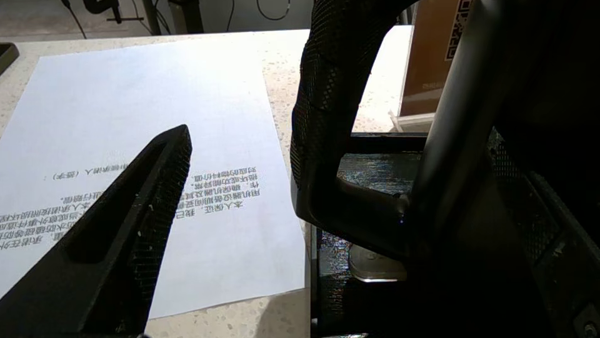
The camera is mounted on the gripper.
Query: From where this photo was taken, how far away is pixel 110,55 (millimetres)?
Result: 404 mm
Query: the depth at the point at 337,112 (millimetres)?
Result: 137 mm
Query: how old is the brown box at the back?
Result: Can't tell from the photo.
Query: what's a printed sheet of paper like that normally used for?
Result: It's normally used to give people written information to read.
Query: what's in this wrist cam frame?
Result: A close-up of black gripper fingers and a dark curved handle-like part over a pale speckled tabletop, with a printed white sheet on the left and a brown box at the back.
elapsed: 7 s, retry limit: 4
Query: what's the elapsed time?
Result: The elapsed time is 7 s.
